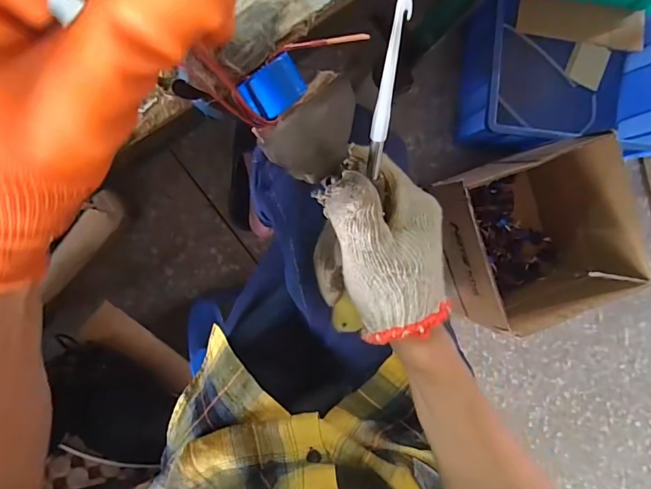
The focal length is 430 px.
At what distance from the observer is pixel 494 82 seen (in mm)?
913

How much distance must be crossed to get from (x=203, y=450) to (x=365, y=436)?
0.149 meters

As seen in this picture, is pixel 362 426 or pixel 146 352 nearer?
pixel 362 426

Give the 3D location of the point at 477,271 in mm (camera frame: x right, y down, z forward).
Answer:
(286, 51, 826)

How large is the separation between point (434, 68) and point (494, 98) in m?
0.160

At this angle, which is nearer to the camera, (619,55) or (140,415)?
(140,415)

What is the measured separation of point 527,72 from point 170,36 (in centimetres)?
119.5

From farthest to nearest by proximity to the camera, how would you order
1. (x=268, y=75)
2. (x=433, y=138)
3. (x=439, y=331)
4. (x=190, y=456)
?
(x=433, y=138) → (x=190, y=456) → (x=439, y=331) → (x=268, y=75)

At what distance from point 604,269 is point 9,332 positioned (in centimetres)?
105.5

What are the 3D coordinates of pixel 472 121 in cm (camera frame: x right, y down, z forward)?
(33.2, -27.8, 99.6)

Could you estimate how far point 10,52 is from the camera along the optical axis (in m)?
0.121

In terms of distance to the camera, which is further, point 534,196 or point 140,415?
point 534,196

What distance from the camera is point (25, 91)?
0.127 metres

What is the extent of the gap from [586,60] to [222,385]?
3.953 feet

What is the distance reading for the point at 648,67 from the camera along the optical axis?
1064 mm

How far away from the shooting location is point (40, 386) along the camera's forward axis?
0.254m

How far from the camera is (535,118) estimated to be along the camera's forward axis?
3.698 feet

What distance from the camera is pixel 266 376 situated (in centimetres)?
43.5

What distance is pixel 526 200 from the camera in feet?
3.539

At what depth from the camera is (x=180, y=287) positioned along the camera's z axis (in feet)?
3.137

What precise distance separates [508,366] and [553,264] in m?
0.278

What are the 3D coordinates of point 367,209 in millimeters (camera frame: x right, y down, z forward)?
(24, -20, 250)

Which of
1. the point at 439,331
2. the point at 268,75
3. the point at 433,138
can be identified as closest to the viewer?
the point at 268,75
